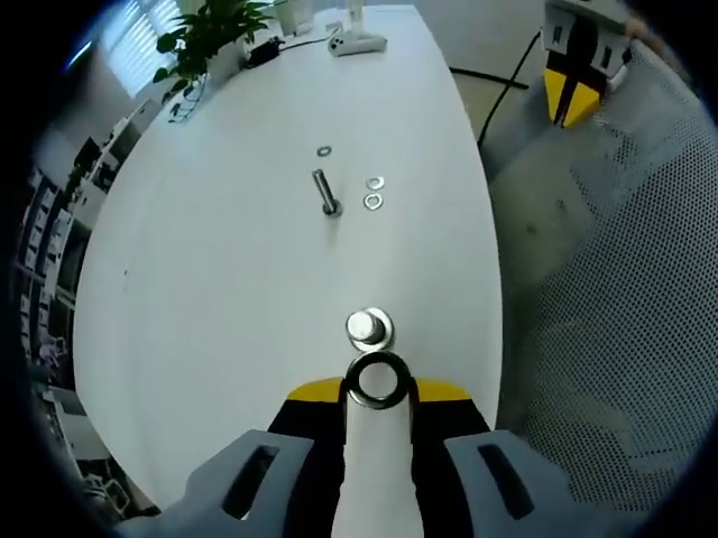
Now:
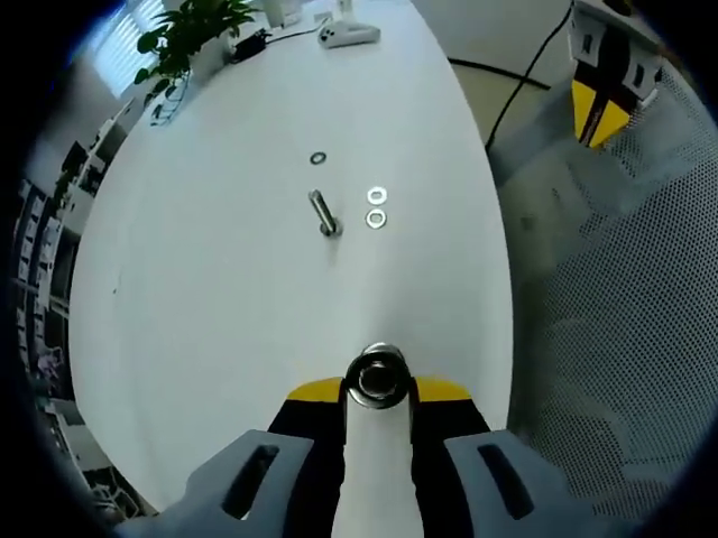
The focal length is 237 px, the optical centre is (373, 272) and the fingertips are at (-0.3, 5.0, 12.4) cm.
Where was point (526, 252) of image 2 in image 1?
[515, 247]
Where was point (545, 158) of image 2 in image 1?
[531, 150]
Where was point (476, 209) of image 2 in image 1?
[466, 197]
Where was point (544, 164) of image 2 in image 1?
[532, 156]
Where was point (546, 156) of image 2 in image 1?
[532, 148]
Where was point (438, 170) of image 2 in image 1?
[432, 163]
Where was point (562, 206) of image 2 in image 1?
[551, 200]
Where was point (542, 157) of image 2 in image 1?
[528, 149]
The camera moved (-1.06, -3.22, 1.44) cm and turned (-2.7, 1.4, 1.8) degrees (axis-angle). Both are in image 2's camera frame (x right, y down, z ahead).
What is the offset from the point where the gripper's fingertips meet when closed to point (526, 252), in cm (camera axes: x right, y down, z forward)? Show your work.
Same point in image 1: (515, 247)
Lens distortion: too large to triangulate
Estimated depth ≈ 20.5 cm
Right of the camera ≈ 15.6 cm
Down from the camera ≈ -2.0 cm
Offset = (right, down, depth) − fingertips = (15.6, -2.0, 20.5) − (-0.3, 5.0, 12.4) = (15.9, -7.0, 8.1) cm
Between the fingers? no
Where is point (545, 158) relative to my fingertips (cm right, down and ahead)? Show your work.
Same point in image 1: (531, 150)
Lens distortion: too large to triangulate
Estimated depth ≈ 17.5 cm
Right of the camera ≈ 17.7 cm
Down from the camera ≈ -11.7 cm
Offset = (right, down, depth) − fingertips = (17.7, -11.7, 17.5) − (-0.3, 5.0, 12.4) = (18.0, -16.7, 5.1) cm
Between the fingers? no
